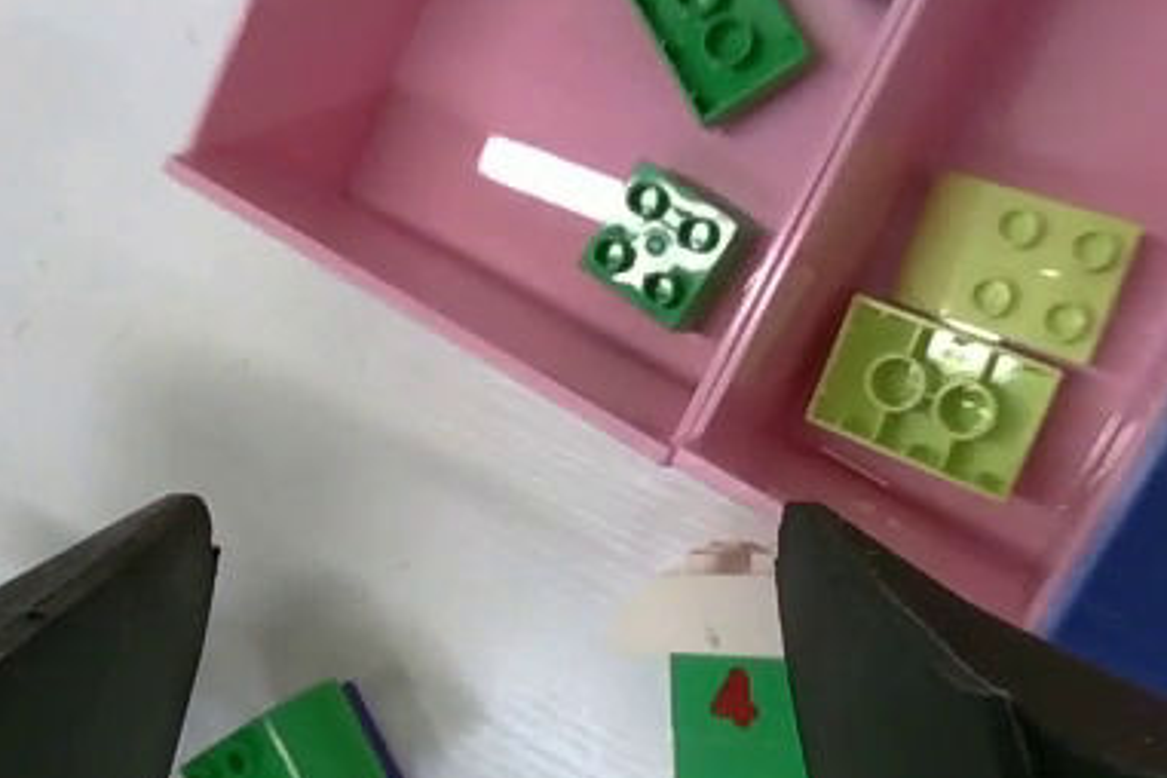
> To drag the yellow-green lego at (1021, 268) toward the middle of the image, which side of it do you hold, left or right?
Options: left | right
left
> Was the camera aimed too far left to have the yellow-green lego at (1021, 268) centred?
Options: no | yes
yes
